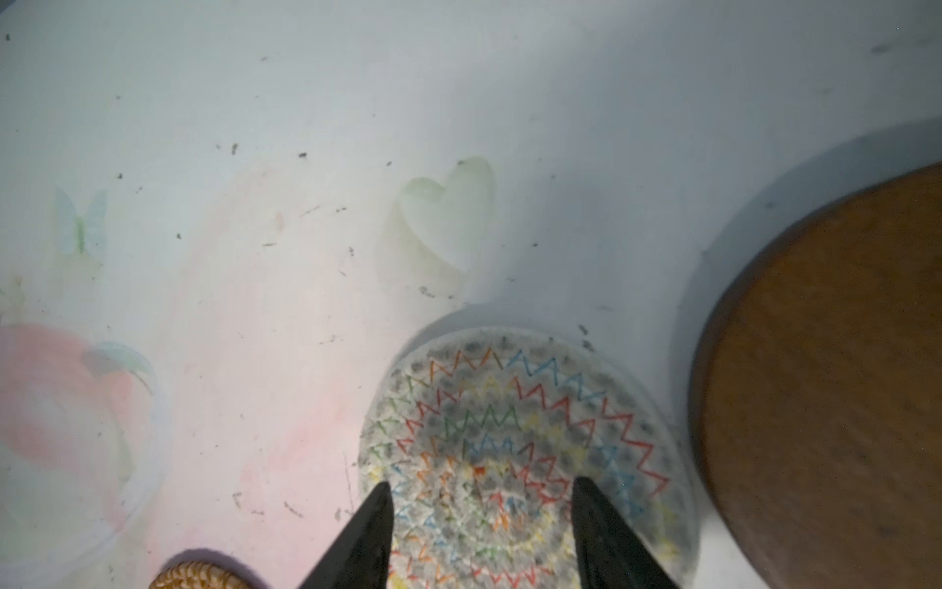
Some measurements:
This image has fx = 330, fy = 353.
Taking the gripper as zero, is the brown disc's sideways error toward the camera's right or left?
[a] right [b] left
[a]
Placing a thin print of this photo face up on a lightbox and looking down, which side would the brown disc appear on: right or left?
[a] right [b] left
[a]
